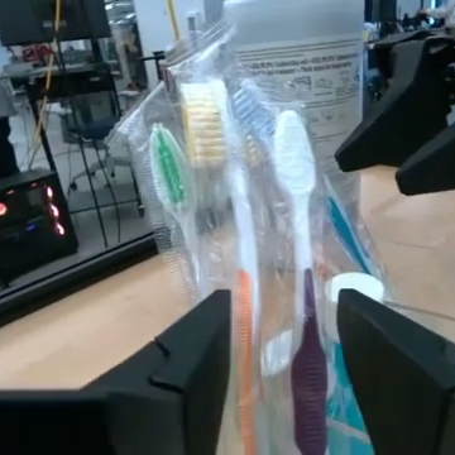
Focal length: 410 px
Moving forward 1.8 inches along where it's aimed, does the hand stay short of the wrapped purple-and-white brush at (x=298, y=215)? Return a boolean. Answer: False
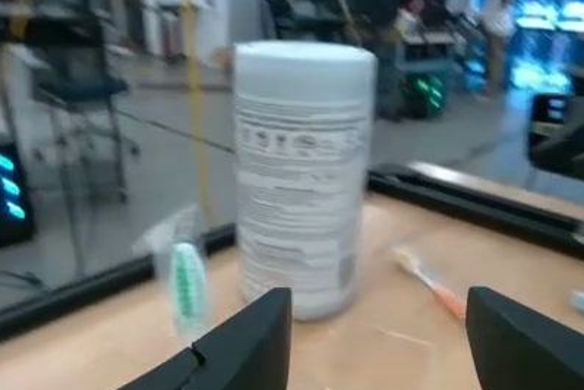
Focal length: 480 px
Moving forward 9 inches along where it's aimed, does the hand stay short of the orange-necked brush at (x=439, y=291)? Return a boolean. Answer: True
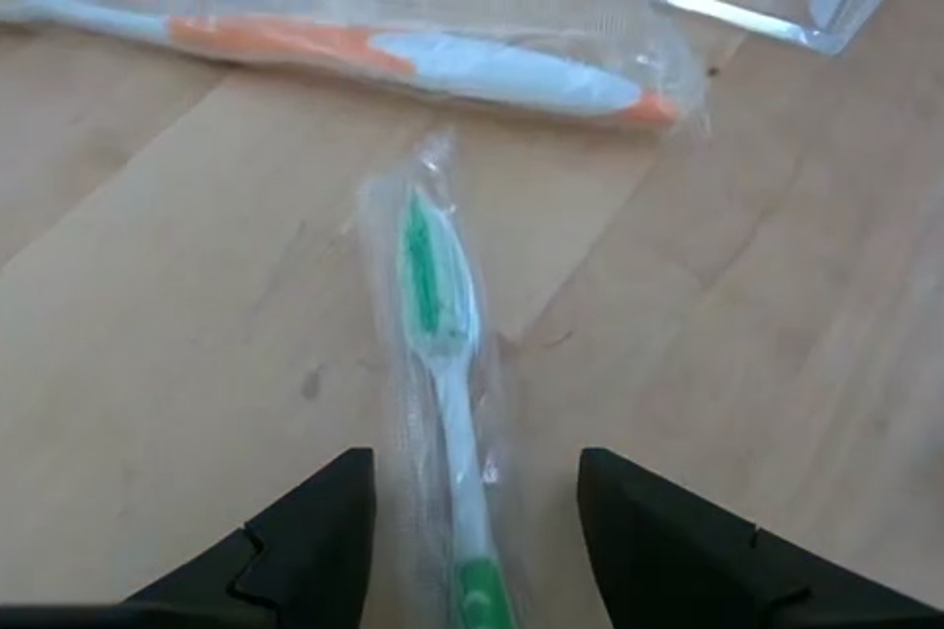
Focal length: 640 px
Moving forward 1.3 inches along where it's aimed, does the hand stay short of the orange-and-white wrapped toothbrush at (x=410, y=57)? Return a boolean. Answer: True
